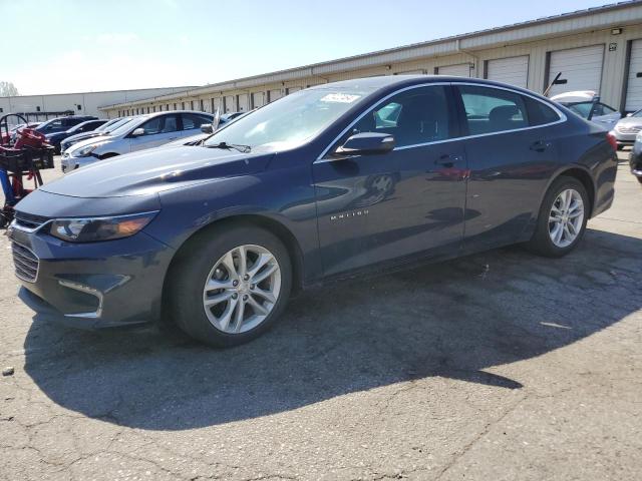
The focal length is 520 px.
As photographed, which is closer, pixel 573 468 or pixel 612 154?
pixel 573 468

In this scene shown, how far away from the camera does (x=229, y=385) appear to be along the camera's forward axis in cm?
279

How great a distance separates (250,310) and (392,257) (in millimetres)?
1095

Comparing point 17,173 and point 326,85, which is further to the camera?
point 17,173

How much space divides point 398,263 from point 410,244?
164mm

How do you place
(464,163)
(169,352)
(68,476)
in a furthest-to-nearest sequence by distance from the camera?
1. (464,163)
2. (169,352)
3. (68,476)

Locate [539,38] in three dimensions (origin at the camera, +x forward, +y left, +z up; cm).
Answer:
(1786, -747, 692)

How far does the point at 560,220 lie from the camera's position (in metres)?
4.86

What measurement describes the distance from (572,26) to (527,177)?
15.0 metres

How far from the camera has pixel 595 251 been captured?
5168 millimetres

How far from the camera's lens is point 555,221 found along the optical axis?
15.9 feet

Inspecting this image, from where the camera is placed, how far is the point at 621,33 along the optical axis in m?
16.2

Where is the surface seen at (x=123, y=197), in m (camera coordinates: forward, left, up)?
(2.90, 1.10, 0.24)

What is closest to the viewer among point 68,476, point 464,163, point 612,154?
point 68,476

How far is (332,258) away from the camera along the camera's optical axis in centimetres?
346

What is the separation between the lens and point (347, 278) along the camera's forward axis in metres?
3.59

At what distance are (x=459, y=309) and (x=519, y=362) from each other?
814 millimetres

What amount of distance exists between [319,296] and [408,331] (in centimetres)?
90

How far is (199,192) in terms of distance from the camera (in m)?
2.99

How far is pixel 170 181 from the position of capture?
9.91 feet

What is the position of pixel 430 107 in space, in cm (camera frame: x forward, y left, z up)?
(398, -84, 102)

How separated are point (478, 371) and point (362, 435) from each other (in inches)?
35.6
